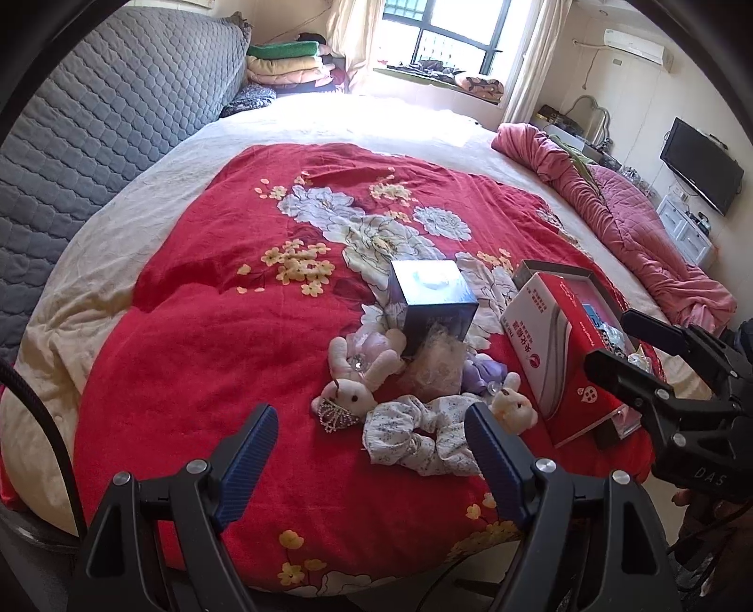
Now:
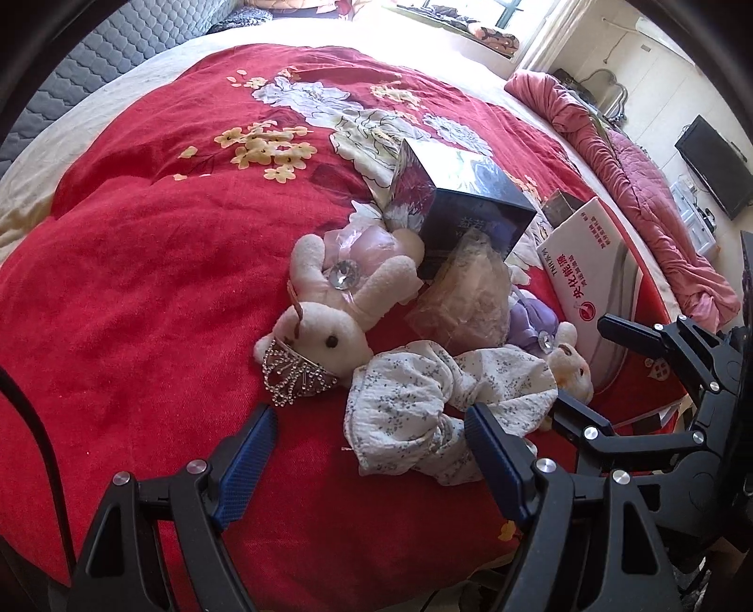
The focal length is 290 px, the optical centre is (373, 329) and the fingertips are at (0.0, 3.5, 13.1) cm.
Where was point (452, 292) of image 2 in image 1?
[422, 365]
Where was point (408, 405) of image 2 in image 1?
[393, 427]
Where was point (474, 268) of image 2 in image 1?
[435, 349]
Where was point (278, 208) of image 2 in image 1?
[316, 317]
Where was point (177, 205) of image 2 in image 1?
[249, 315]
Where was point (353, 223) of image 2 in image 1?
[363, 326]
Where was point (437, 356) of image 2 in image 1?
[412, 402]
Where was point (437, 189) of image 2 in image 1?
[409, 306]
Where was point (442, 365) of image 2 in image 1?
[414, 407]
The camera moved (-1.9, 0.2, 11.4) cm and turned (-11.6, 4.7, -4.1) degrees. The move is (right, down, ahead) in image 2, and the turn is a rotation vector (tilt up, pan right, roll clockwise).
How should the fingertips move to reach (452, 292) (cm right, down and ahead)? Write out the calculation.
In image 1: (422, 365)
Lens distortion: small
Without the rotation = (422, 365) rotated by (11.6, -4.7, 4.1) degrees = (397, 309)
Parallax in x = 397 - 452 = -55 px
Pixels from centre = 397 - 373 = 24 px
Depth = (focal length * move right - pixels from centre * move ahead) / parallax = (290 * (-1.9) - 24 * 11.4) / (-55) = (-551 - 273.6) / (-55) = -824.6 / (-55) = 15.0 cm
Right of the camera = (x - centre x) * depth / focal length = (452 - 373) * 15.0 / 290 = 4.1 cm
Down from the camera = (y - centre y) * depth / focal length = (292 - 329) * 15.0 / 290 = -1.9 cm
From the fingertips = (right, down, depth) - fingertips = (4.1, -1.9, 15.0) - (0.0, 3.5, 13.1) = (4.1, -5.4, 1.9) cm
Is that point where the fingertips would close? no
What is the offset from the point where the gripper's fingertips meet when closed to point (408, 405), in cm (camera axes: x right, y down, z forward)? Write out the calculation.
In image 1: (393, 427)
Lens distortion: small
Without the rotation = (393, 427) rotated by (11.6, -4.7, 4.1) degrees = (364, 365)
Parallax in x = 364 - 408 = -44 px
Pixels from centre = 364 - 373 = -9 px
Depth = (focal length * move right - pixels from centre * move ahead) / parallax = (290 * (-1.9) - (-9) * 11.4) / (-44) = (-551 - (-102.6)) / (-44) = -448.4 / (-44) = 10.2 cm
Right of the camera = (x - centre x) * depth / focal length = (408 - 373) * 10.2 / 290 = 1.2 cm
Down from the camera = (y - centre y) * depth / focal length = (405 - 329) * 10.2 / 290 = 2.7 cm
From the fingertips = (right, down, depth) - fingertips = (1.2, 2.7, 10.2) - (0.0, 3.5, 13.1) = (1.2, -0.8, -2.9) cm
Is that point where the fingertips would close? maybe
